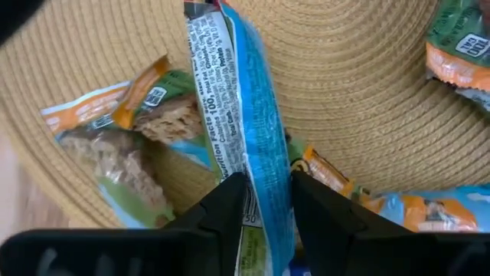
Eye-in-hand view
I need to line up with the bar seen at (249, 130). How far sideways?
Left: 9 mm
